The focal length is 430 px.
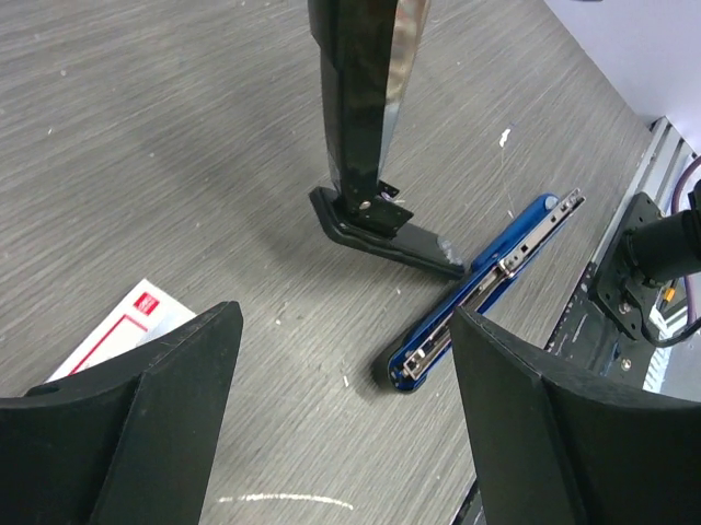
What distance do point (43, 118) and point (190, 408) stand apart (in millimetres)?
232

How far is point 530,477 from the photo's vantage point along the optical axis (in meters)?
0.09

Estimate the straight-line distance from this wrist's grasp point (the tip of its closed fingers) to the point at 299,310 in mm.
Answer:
132

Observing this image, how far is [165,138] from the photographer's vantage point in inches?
10.83

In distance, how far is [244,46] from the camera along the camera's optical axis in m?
0.33

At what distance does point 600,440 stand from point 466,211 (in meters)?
0.33

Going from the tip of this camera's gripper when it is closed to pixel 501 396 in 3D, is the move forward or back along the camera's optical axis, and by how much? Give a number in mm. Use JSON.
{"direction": "back", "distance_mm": 49}

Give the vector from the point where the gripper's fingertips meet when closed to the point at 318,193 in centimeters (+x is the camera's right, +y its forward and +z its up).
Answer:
(-1.6, 8.9, 5.7)

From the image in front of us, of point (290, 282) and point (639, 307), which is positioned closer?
point (290, 282)

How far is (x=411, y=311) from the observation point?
0.32m

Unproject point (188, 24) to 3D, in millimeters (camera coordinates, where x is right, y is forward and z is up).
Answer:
(-119, 312, 176)

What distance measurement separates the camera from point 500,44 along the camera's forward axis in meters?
0.50

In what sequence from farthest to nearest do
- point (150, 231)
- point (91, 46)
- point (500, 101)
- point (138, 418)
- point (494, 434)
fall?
point (500, 101), point (91, 46), point (150, 231), point (494, 434), point (138, 418)

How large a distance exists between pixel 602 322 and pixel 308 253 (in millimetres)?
303

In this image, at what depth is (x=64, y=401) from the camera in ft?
0.20

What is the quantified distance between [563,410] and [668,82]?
73.4 centimetres

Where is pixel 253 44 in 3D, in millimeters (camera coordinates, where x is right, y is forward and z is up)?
(-76, 333, 172)

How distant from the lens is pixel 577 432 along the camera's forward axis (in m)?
0.07

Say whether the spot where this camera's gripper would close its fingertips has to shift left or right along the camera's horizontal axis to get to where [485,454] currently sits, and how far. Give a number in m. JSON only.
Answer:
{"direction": "right", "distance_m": 0.038}

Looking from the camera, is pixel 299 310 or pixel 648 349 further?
pixel 648 349

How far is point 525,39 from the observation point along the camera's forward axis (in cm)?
52.7

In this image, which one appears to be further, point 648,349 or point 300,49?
point 648,349

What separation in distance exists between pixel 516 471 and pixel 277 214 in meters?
0.23

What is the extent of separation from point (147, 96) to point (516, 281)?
32.1 cm

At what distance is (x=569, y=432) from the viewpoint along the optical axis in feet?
0.23

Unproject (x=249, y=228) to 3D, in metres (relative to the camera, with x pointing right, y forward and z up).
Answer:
(-0.066, 0.280, 0.024)

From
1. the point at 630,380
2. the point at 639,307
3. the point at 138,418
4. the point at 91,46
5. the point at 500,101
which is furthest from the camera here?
the point at 500,101
